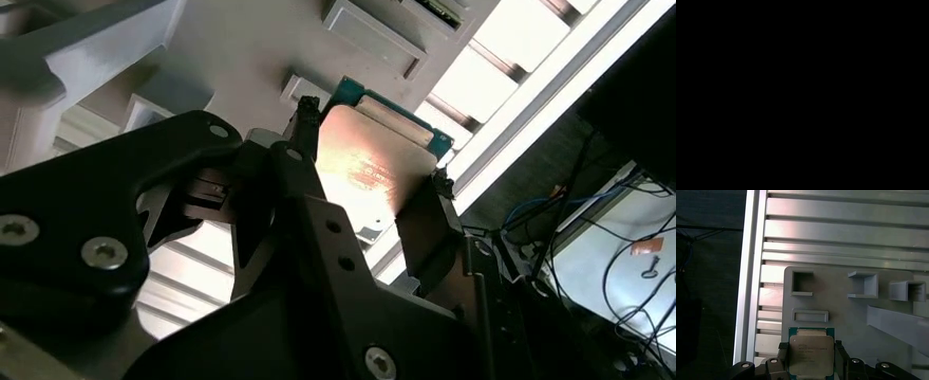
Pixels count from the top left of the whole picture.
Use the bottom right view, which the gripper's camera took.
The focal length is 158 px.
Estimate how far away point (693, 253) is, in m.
1.158
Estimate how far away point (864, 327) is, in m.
0.259
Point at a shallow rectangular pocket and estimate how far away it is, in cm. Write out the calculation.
Location: (810, 316)
Endpoints: (792, 314), (828, 317)
Span in the image = sqrt((828 - 792)^2 + (317 - 314)^2) = 36 px
Actual span: about 5.7 cm
Depth = focal length * actual span / span in the image = 158 * 5.7 / 36 = 25.0 cm
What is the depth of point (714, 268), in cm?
115.2
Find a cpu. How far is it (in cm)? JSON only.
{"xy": [811, 354], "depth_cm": 14.9}
